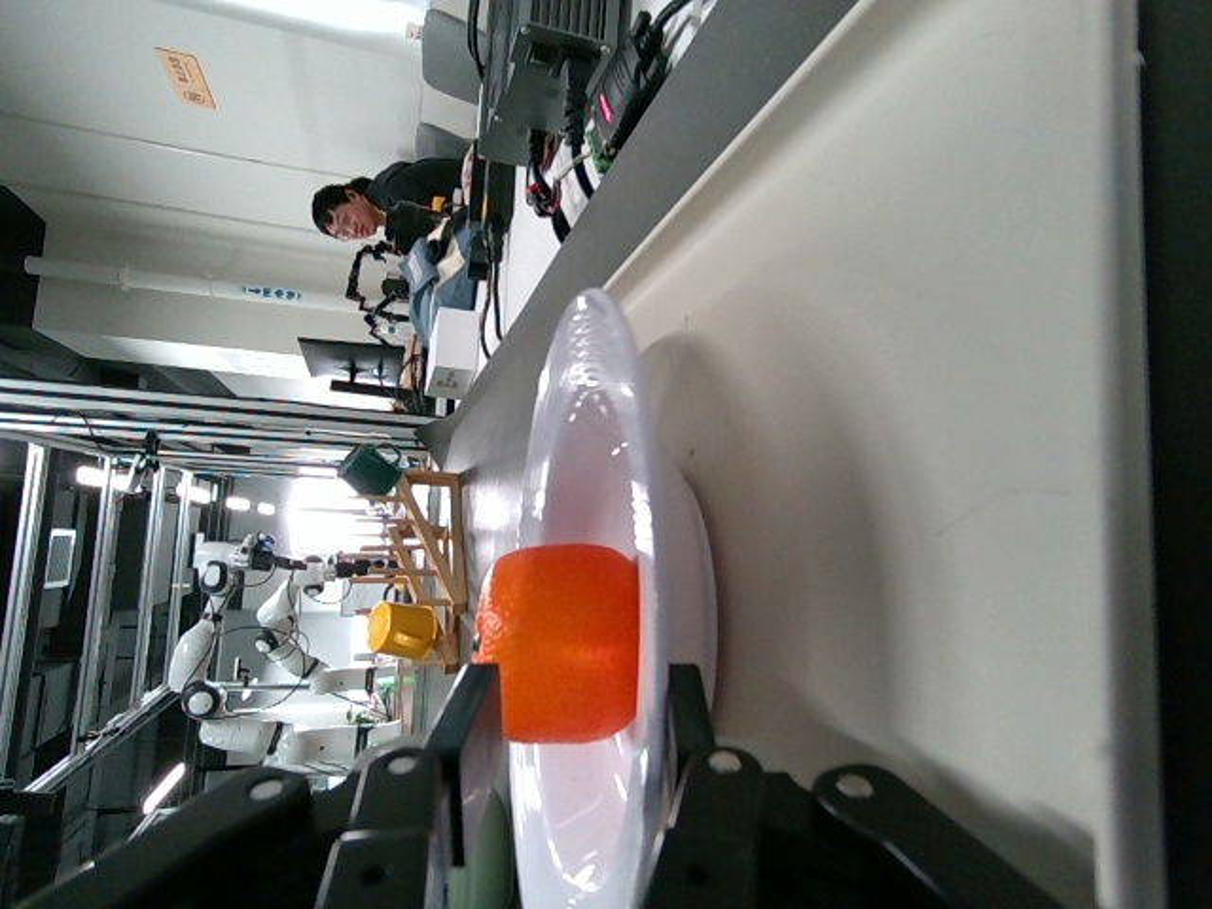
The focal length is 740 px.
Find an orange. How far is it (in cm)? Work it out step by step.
Location: (559, 642)
Endpoints: (557, 544), (557, 743)
Apparent size = 743 - 544 = 199 px
Physical size ≈ 6.2 cm
Depth = focal length · physical size / apparent size = 740 · 6.2 / 199 = 23.1 cm
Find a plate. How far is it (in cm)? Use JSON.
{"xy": [603, 438], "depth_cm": 28.5}
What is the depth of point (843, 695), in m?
0.15
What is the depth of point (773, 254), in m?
0.20
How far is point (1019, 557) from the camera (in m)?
0.11
